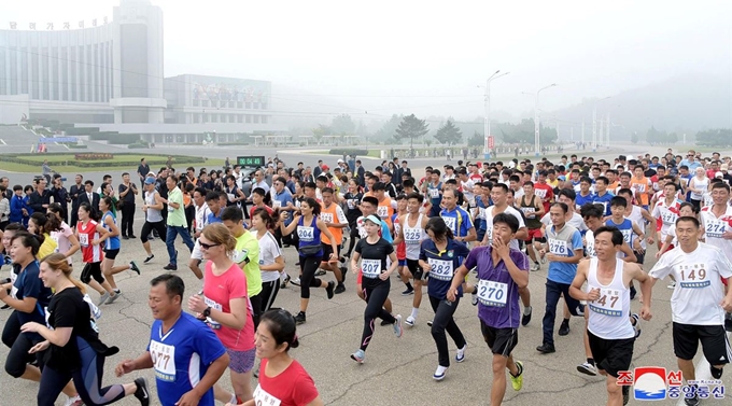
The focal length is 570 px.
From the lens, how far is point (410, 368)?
20.9ft

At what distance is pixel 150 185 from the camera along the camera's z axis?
12.6m

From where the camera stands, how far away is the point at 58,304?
172 inches

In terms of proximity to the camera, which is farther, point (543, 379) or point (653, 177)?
point (653, 177)

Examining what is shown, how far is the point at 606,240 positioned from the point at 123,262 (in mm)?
10706

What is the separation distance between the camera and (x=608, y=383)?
466cm

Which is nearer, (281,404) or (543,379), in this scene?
(281,404)

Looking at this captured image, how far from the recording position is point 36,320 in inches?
209

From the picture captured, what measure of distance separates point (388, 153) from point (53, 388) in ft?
211

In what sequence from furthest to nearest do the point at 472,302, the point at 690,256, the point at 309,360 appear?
the point at 472,302
the point at 309,360
the point at 690,256

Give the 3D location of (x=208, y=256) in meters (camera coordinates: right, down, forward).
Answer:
(-1.26, 0.43, 4.52)

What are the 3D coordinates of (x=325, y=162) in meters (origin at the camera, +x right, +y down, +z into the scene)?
(-4.19, -4.25, 58.69)

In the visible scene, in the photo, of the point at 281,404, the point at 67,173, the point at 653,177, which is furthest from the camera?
the point at 67,173

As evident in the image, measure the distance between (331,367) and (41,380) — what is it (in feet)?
9.57

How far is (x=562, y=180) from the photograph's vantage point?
16.5 m

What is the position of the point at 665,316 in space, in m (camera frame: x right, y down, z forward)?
(4.36, 1.64, 8.21)

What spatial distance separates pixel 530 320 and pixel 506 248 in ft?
11.2

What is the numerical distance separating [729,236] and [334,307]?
5571mm

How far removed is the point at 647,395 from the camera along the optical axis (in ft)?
17.7

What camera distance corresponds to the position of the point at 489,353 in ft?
22.2

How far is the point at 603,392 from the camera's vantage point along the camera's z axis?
18.6ft

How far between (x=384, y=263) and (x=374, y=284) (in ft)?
0.93

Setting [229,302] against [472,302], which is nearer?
[229,302]
